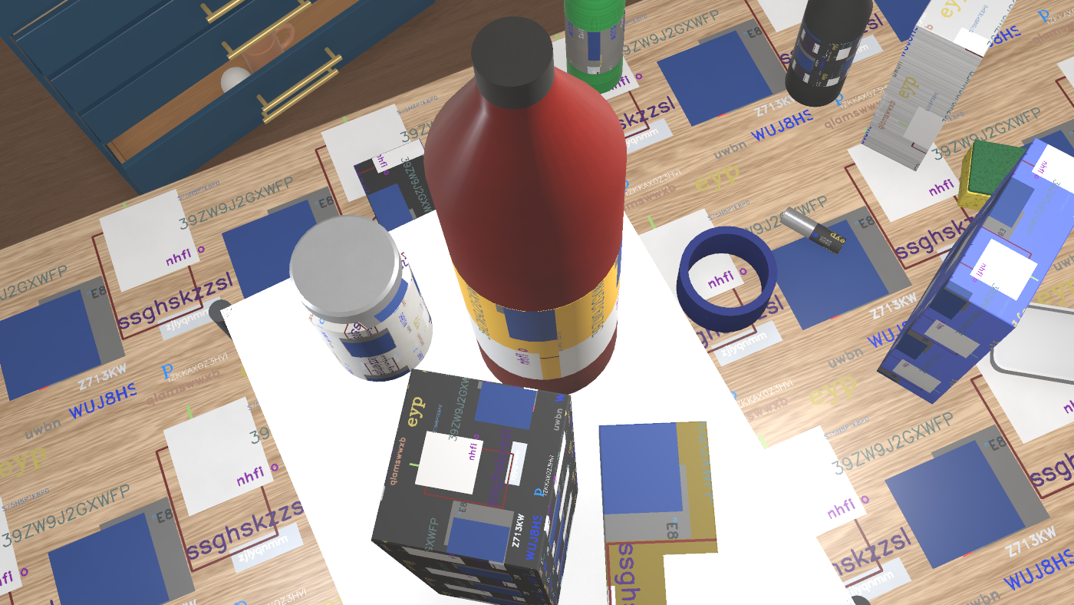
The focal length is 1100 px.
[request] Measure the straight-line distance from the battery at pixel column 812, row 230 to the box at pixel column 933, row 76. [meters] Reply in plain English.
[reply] Taking depth into account, the battery at pixel column 812, row 230 and the box at pixel column 933, row 76 are 0.186 metres apart.
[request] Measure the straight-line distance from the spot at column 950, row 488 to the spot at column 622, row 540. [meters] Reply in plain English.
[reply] Taking depth into account, the spot at column 950, row 488 and the spot at column 622, row 540 are 0.513 metres apart.
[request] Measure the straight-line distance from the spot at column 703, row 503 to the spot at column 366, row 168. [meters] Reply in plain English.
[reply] Taking depth into account, the spot at column 703, row 503 and the spot at column 366, row 168 are 0.621 metres apart.
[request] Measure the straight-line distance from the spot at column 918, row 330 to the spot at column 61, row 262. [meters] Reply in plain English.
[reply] Taking depth into account, the spot at column 918, row 330 and the spot at column 61, row 262 are 0.843 metres apart.
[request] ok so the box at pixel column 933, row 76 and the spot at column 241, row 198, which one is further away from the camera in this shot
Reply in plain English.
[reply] Of the box at pixel column 933, row 76 and the spot at column 241, row 198, the camera is farther from the spot at column 241, row 198.
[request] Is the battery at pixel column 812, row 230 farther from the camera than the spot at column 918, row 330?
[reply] Yes.
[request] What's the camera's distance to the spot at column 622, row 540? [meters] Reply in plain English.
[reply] The scene depth at the spot at column 622, row 540 is 0.620 metres.
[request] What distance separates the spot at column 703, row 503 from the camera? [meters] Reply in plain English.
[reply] From where the picture was taken, the spot at column 703, row 503 is about 0.625 metres away.
